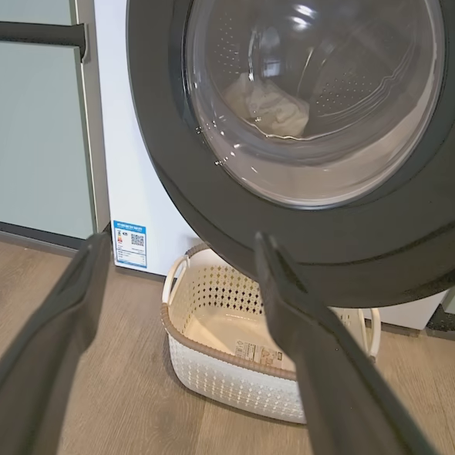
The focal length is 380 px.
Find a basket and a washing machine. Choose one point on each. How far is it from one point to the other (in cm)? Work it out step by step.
Basket: pixel (231, 365), depth ~ 47.5 cm
Washing machine: pixel (289, 39), depth ~ 48.5 cm
Difference in the image plane ~ 42.3 cm
Depth difference = 48.5 - 47.5 = 1.0 cm
Distance = sqrt(difference in the image plane**2 + depth difference**2) = sqrt(42.3**2 + 1.0**2) = 42.3 cm
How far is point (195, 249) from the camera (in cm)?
66.2
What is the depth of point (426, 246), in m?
0.292
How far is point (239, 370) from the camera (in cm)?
47.6
